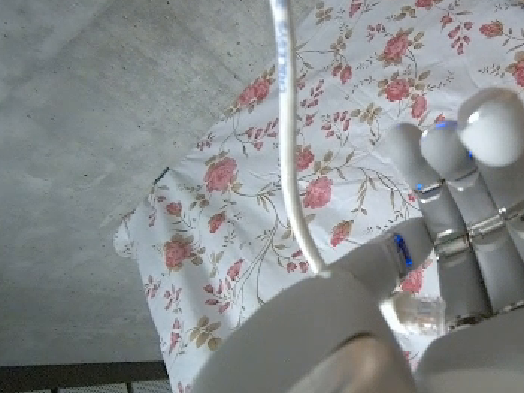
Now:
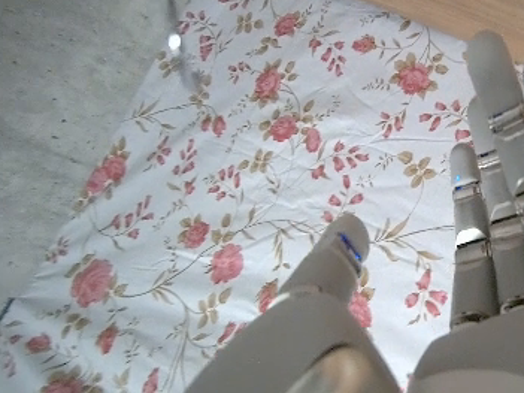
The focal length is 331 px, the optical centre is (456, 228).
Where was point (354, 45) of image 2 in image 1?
[482, 28]
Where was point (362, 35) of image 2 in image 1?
[492, 20]
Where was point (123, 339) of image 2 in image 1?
[226, 226]
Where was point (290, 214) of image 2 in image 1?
[380, 167]
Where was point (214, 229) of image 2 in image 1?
[317, 160]
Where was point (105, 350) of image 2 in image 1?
[212, 230]
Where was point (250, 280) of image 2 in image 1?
[331, 213]
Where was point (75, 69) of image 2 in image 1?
[257, 3]
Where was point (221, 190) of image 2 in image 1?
[332, 129]
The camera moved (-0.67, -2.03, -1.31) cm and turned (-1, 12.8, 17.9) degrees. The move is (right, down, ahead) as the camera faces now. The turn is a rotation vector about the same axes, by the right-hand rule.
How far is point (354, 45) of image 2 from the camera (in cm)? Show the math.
In image 1: (482, 28)
Lens distortion: small, but non-square pixels can throw off triangulation
Depth by eye ≈ 59.7 cm
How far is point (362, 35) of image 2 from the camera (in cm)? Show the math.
In image 1: (492, 20)
Lens distortion: small, but non-square pixels can throw off triangulation
Depth by eye ≈ 60.0 cm
